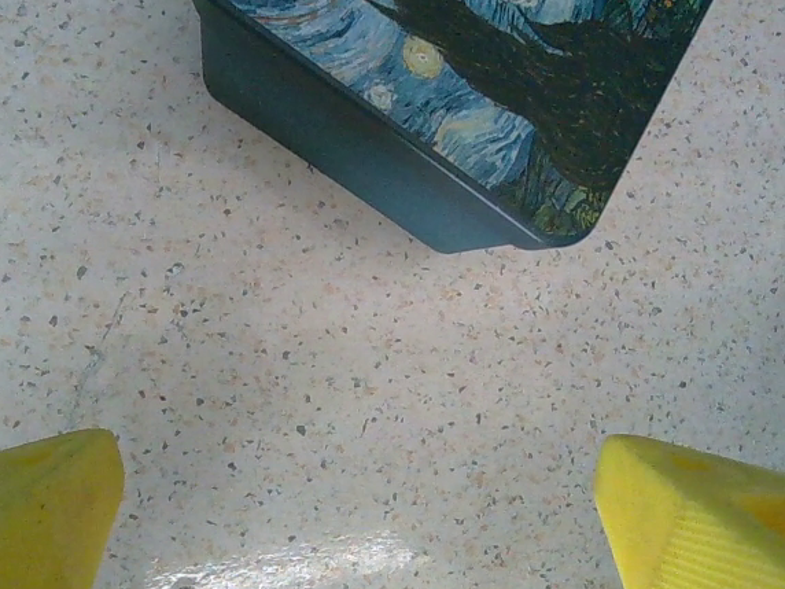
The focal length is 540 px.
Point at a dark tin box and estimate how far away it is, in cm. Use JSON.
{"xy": [475, 81], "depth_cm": 14.1}
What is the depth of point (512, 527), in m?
0.220
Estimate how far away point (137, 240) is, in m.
0.190
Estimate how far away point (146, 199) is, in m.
0.191
